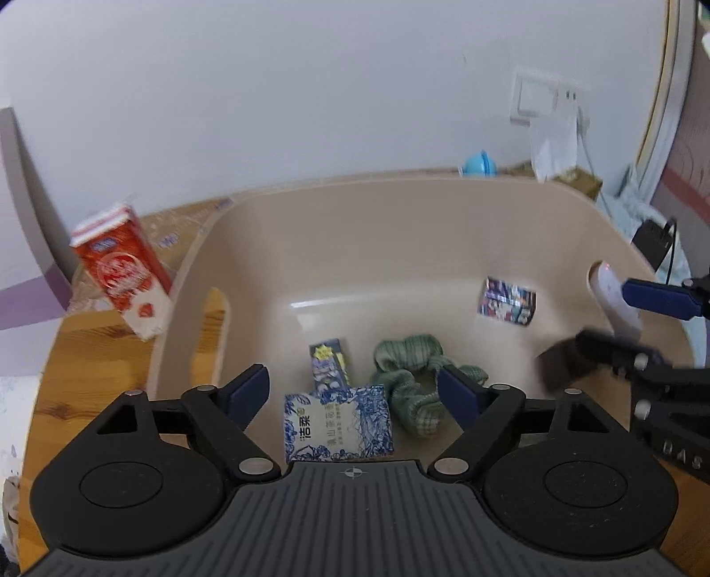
### the depth at the spot at column 254, row 63?
33.0 centimeters

### Ranking the spot at column 260, row 95 and the spot at column 623, row 259 by distance from the camera, which comes out farther?
the spot at column 260, row 95

### Find the distance between the spot at column 465, row 45 and the spot at column 254, row 63.
28.2 centimeters

### Please compute the straight-line distance between the spot at column 623, row 259 and the spot at column 154, row 423.
28.4 centimeters

### What's the distance from my viewpoint to the spot at column 465, row 45?
34.3 centimeters

### Could you work out the distance between the spot at column 374, row 217 and the spot at column 404, row 31?
29.2 centimeters

### So how far away from us is the spot at column 374, row 217 in this picture?
25.0 centimeters

